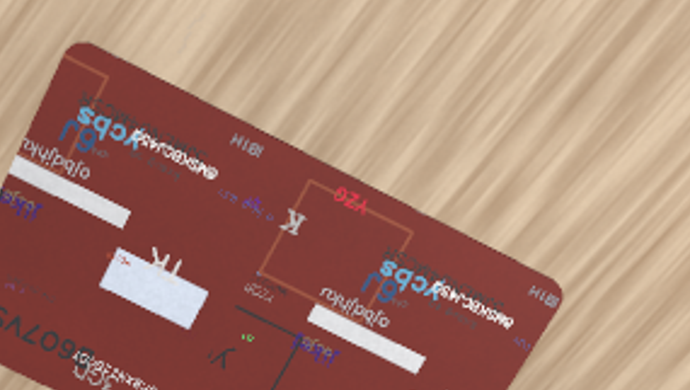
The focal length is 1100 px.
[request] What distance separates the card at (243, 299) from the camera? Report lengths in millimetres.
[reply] Around 173 mm.
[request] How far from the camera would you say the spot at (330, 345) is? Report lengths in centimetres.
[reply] Estimated at 17.6 cm.
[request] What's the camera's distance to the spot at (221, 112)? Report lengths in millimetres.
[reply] Looks like 165 mm.
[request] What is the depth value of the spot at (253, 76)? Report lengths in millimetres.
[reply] About 165 mm.
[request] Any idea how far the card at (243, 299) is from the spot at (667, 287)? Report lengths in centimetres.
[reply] roughly 6.6 cm
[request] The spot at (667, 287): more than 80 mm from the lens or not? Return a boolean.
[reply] True
